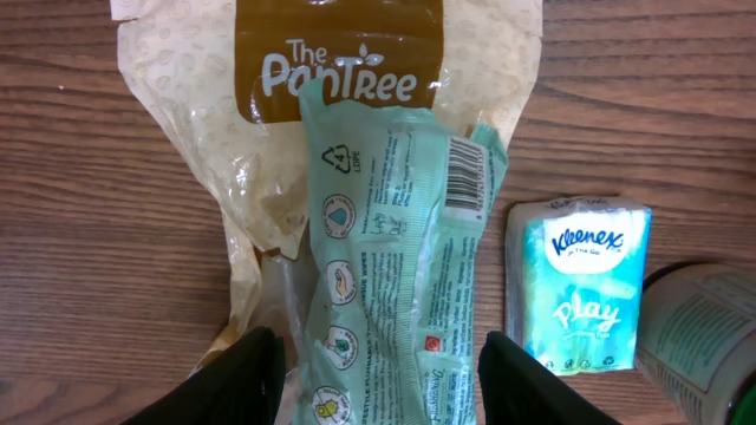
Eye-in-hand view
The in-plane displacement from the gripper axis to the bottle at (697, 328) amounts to 12.7 cm right and 3.5 cm down.
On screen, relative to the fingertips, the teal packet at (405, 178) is higher.
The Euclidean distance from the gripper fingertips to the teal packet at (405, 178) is 5.5 cm.
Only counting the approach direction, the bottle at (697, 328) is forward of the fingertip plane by 4.5 cm.
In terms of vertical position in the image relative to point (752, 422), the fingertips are further up.
